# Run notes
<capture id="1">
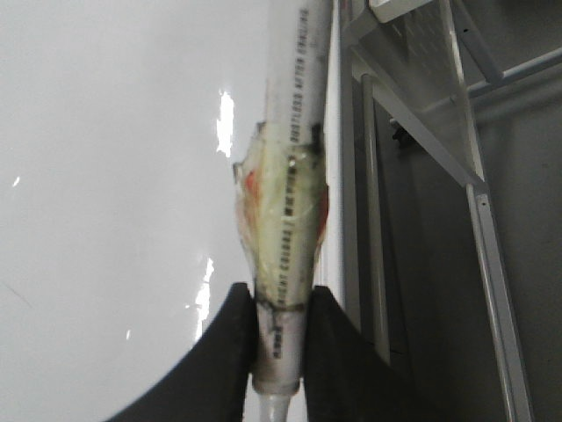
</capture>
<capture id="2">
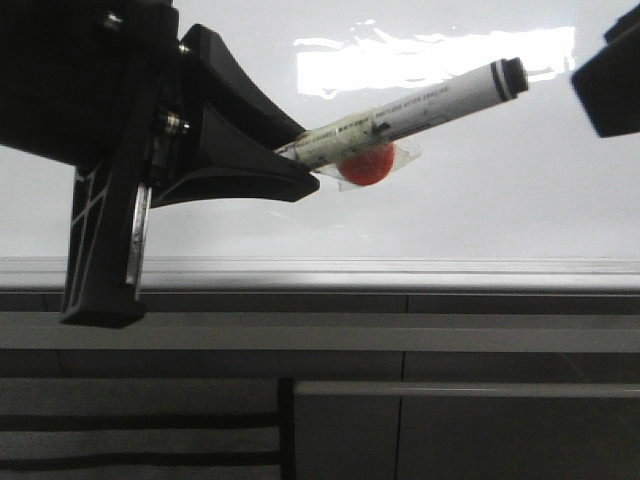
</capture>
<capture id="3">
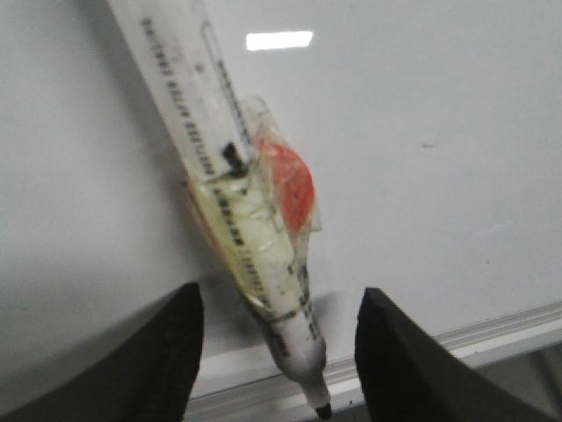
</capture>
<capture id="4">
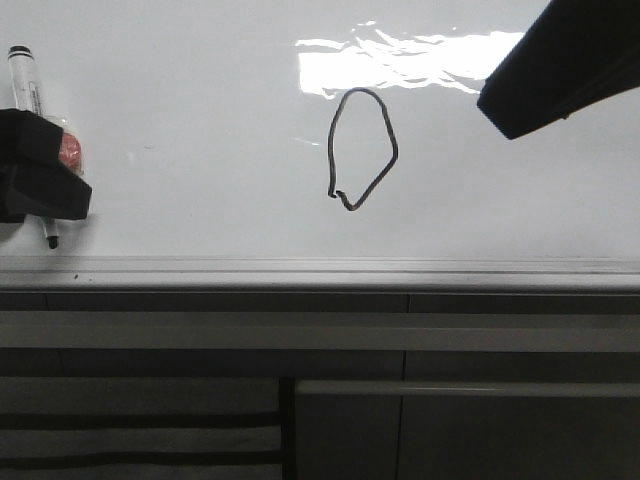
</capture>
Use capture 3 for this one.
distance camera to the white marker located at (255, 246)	3.6 inches.
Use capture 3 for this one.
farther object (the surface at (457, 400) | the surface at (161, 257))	The surface at (161, 257).
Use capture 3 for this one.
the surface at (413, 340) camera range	3.4 inches.
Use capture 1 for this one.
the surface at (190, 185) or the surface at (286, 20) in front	The surface at (286, 20).
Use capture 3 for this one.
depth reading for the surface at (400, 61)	4.5 inches.
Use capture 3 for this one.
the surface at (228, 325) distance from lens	5.0 inches.
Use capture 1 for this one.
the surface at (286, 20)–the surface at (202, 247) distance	5.5 inches.
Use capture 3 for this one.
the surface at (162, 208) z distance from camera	4.2 inches.
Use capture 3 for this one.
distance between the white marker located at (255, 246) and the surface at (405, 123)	2.4 inches.
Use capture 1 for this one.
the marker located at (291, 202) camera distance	4.0 inches.
